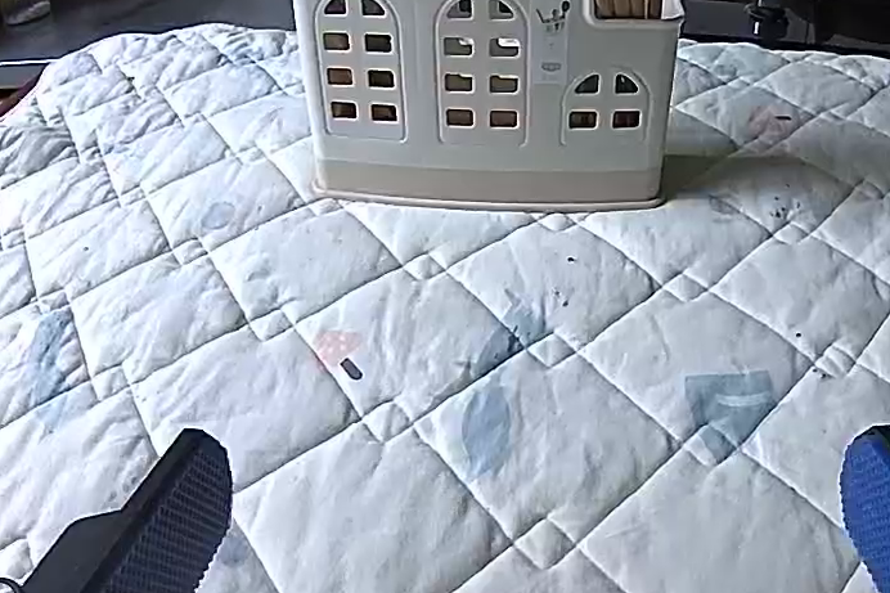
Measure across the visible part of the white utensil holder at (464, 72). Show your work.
Real size ≈ 18.8 cm
Opposite edges: (301, 51), (672, 66)
Apparent size = √((672 - 301)² + (66 - 51)²) = 371 px
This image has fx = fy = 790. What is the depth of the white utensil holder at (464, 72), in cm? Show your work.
Depth = focal length · real size / apparent size = 790 · 18.8 / 371 = 40.0 cm
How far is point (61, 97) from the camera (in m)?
0.545
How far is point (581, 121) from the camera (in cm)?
39.9
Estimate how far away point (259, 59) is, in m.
0.600
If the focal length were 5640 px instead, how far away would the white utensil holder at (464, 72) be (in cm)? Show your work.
Depth = focal length · real size / apparent size = 5640 · 18.8 / 371 = 285.8 cm
